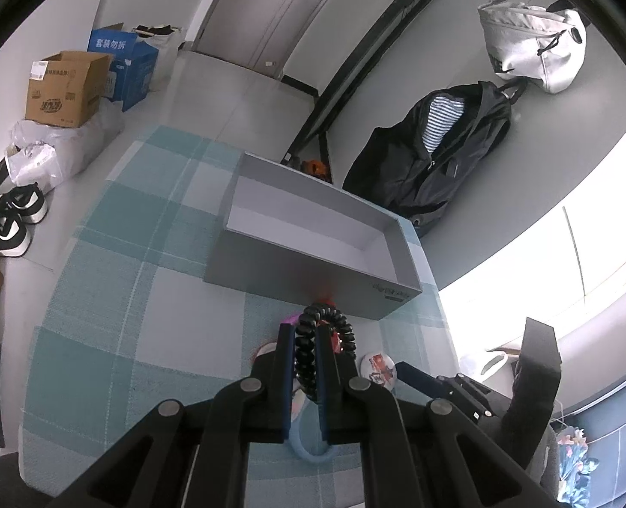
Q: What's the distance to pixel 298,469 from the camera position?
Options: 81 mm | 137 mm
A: 137 mm
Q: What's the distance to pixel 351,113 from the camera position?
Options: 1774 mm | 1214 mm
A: 1214 mm
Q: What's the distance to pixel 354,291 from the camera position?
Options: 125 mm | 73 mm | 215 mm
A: 215 mm
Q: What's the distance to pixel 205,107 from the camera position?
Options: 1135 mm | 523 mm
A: 1135 mm
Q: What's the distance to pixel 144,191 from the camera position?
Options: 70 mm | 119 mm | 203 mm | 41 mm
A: 203 mm
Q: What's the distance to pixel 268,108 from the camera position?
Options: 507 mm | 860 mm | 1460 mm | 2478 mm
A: 1460 mm
